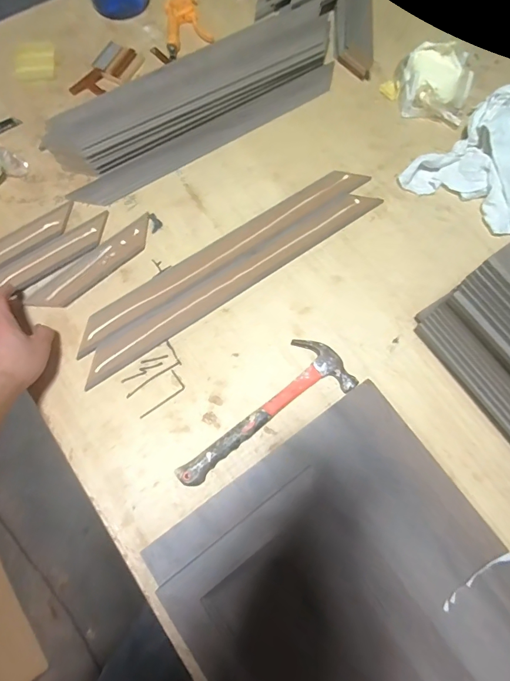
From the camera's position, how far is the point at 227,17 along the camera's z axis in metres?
0.77

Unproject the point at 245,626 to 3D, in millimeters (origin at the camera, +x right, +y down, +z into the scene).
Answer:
(-11, 331, 459)

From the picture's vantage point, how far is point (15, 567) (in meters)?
1.19

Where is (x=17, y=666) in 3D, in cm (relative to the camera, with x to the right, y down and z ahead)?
(-66.1, 90.5, 110.3)

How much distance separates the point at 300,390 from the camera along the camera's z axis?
54.2 cm

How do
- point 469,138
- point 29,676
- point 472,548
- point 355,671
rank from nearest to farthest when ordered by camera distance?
point 355,671 → point 472,548 → point 469,138 → point 29,676

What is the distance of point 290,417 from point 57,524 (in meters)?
1.07

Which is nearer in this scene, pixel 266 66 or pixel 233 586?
pixel 233 586

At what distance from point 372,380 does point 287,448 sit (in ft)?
0.51

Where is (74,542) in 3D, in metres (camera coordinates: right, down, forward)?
(-0.563, 0.631, 1.240)

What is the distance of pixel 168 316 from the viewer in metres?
0.58

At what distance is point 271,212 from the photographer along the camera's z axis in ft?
2.07

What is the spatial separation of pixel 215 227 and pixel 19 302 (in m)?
0.31

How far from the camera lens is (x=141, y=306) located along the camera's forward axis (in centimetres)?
57.9

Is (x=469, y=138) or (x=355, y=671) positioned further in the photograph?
(x=469, y=138)

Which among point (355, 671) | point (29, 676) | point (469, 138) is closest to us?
point (355, 671)

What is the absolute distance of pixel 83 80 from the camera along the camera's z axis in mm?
695

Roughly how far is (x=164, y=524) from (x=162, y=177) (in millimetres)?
516

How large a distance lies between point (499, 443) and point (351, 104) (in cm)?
61.6

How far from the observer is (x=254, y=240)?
24.23 inches

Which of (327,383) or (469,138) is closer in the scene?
(327,383)

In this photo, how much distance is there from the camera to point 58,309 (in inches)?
22.69

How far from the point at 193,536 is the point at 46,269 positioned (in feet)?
1.42
